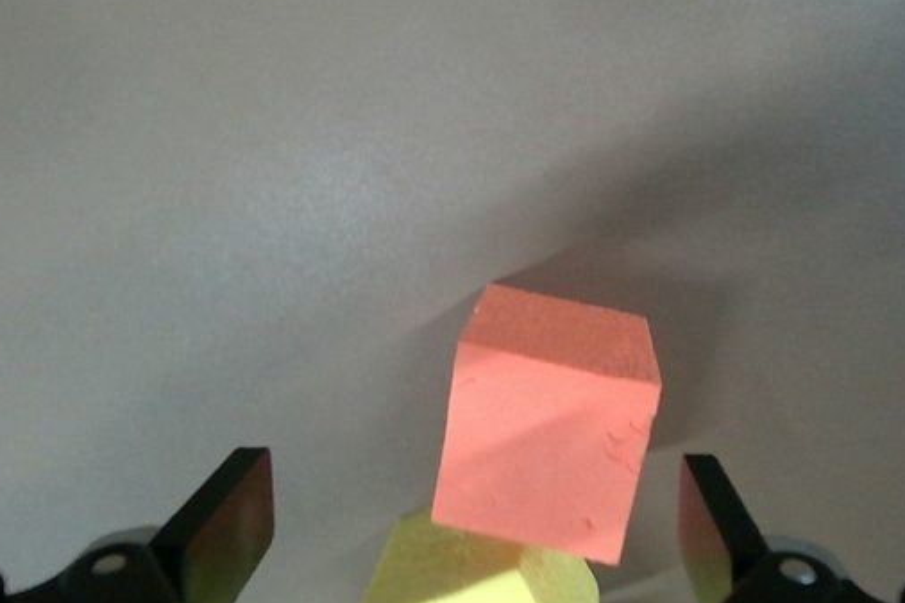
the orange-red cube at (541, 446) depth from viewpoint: 20.5 cm
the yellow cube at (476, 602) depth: 21.9 cm
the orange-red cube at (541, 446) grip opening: 6.0 cm
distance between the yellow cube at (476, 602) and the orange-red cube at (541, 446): 6.0 cm
